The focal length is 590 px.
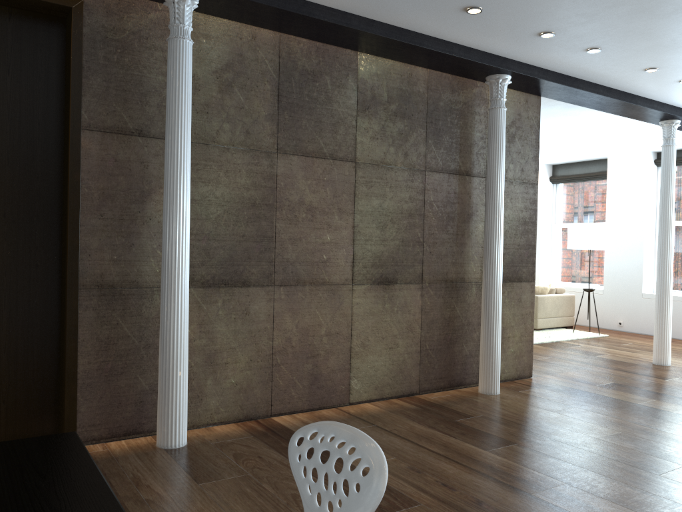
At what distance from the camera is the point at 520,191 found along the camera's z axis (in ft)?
19.5

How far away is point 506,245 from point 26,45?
4.38 meters

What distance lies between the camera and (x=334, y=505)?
4.79ft

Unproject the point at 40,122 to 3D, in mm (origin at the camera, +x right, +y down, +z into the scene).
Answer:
(-1929, -856, 3788)

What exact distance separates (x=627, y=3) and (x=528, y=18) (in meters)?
0.65

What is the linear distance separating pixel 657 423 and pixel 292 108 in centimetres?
373

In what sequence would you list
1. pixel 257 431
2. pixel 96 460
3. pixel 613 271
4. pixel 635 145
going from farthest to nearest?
pixel 613 271, pixel 635 145, pixel 257 431, pixel 96 460

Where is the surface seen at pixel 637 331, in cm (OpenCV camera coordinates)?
(488, 123, 973)

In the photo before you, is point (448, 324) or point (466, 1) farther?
point (448, 324)

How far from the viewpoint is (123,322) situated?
12.7 ft

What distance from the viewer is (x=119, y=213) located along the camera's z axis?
3.84 m

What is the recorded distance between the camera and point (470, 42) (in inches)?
189

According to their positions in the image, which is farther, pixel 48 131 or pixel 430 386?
pixel 430 386

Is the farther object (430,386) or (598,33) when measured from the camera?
(430,386)

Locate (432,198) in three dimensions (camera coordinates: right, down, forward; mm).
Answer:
(824, -518, 5314)

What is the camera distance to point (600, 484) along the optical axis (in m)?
3.36

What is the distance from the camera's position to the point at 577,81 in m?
5.72

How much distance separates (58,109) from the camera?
3.84m

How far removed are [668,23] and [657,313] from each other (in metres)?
3.90

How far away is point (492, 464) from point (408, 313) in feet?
5.85

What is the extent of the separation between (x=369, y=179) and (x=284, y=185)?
805mm

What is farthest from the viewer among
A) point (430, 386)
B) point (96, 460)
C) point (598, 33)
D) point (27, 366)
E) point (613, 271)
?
point (613, 271)

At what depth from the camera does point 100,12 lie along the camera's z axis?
3744mm
